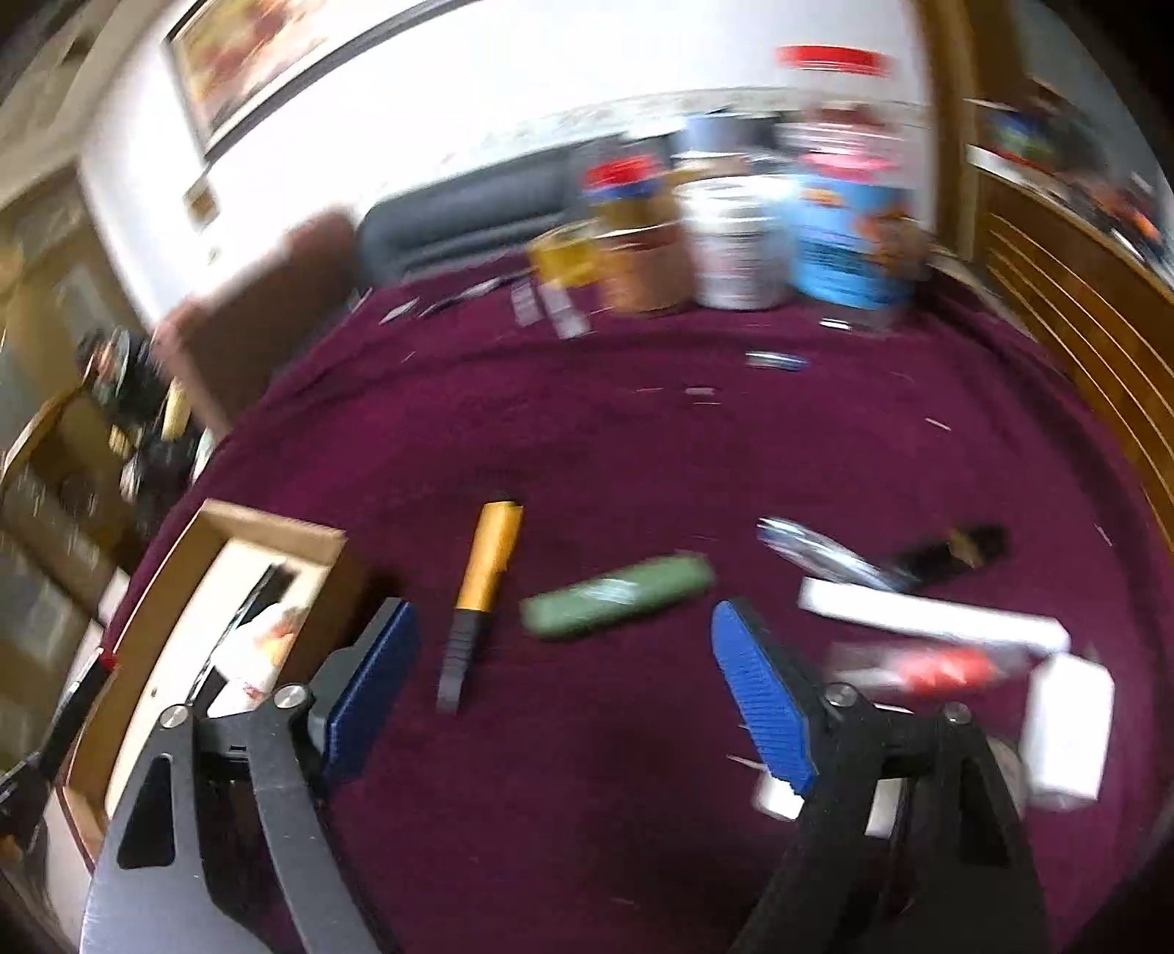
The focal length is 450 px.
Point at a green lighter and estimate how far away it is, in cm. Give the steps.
Pixel: (617, 595)
Endpoints: (610, 572), (625, 619)
Size in pixels = sqrt((625 - 610)^2 + (619 - 572)^2) = 49 px
Physical size ≈ 2.2 cm
Distance from the camera = focal length * physical size / size in pixels = 450 * 2.2 / 49 = 20.2 cm
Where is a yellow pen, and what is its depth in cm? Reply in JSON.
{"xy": [481, 588], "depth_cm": 21.1}
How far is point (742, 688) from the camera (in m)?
0.090
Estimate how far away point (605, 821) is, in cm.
13.1
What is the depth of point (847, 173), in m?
0.203
